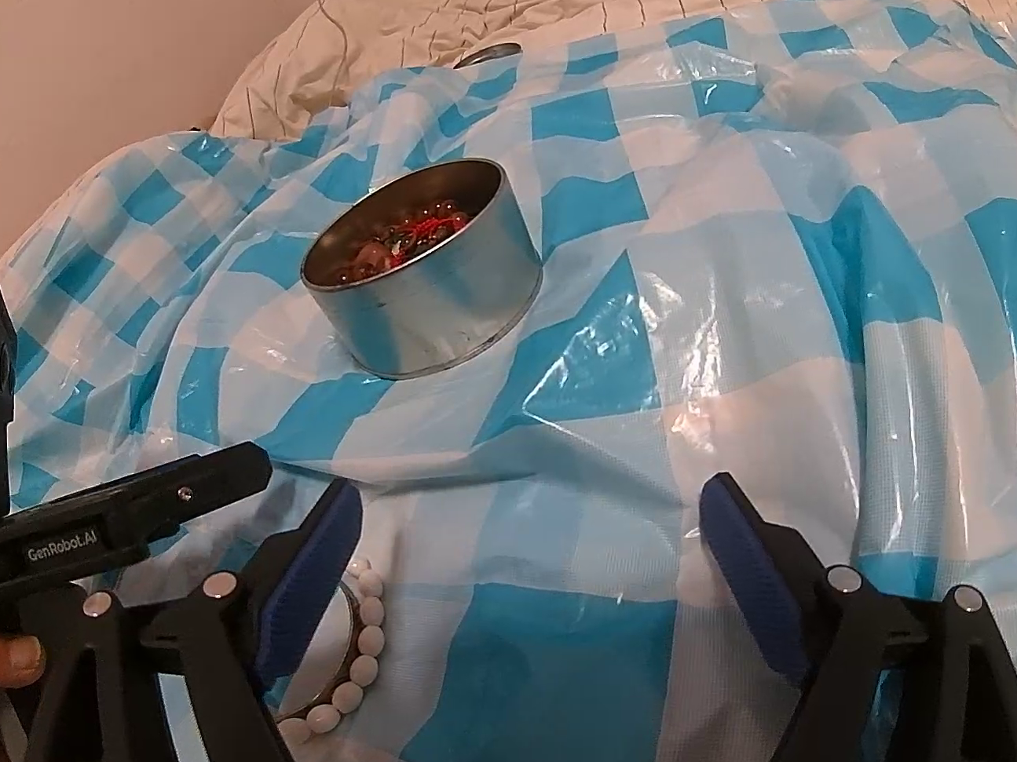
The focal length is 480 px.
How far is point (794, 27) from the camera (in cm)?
29.9
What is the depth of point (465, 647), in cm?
10.7
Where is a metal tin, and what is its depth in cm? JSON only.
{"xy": [426, 315], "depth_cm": 17.1}
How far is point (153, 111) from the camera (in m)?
0.612
